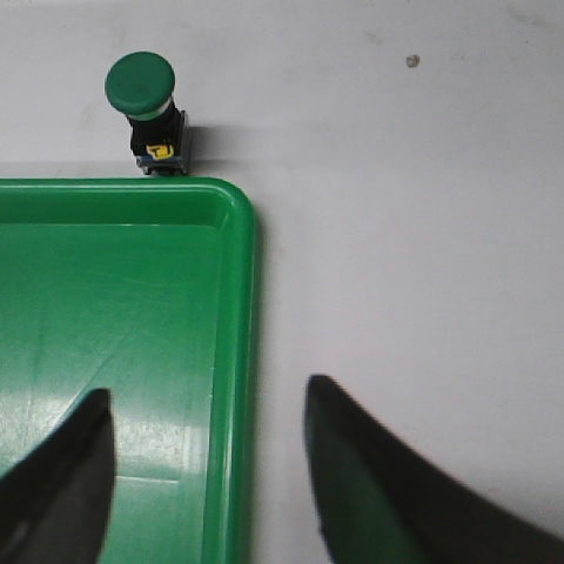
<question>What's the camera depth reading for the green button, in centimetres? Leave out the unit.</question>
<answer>31.0</answer>
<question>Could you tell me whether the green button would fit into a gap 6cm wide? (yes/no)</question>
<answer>yes</answer>
